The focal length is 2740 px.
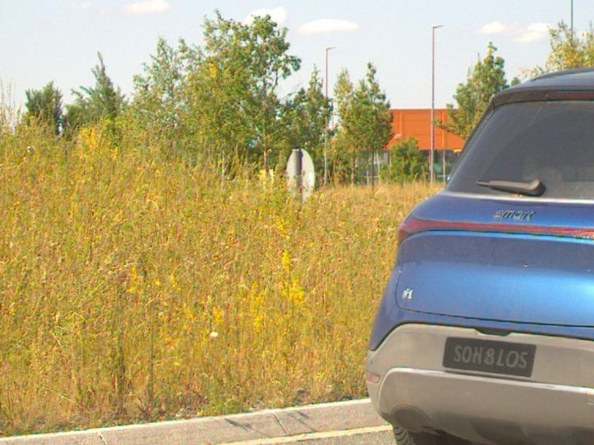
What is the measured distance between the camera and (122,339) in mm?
12673

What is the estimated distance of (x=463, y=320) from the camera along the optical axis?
30.4 ft

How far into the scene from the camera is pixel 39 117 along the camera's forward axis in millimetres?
20451

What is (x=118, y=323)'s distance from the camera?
15.4m

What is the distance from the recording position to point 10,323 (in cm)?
1477

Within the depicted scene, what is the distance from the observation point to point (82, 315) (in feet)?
48.2

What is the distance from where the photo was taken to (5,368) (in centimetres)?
1261

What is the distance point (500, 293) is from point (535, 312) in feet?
0.56

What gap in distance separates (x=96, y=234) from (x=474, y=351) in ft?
23.9

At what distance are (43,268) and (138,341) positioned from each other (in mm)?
2982

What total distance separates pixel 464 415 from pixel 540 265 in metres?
0.58

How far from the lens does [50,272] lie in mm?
15535

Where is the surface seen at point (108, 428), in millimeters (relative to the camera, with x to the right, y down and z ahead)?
(-826, 896, 12029)

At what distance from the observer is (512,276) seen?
918cm

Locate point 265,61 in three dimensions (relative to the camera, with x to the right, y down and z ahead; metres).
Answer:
(-0.88, -4.40, 75.06)

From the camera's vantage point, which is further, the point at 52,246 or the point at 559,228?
the point at 52,246

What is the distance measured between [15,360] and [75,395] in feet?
4.57

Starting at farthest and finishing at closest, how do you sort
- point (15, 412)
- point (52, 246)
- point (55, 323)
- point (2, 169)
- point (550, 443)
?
point (2, 169) > point (52, 246) > point (55, 323) > point (15, 412) > point (550, 443)

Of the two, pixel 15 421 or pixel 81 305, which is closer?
pixel 15 421

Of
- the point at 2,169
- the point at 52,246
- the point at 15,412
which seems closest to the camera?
the point at 15,412

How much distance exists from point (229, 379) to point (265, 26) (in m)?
62.8

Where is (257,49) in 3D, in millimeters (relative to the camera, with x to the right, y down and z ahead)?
(-1108, -4754, 75371)

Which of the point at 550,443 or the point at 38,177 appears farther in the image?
the point at 38,177
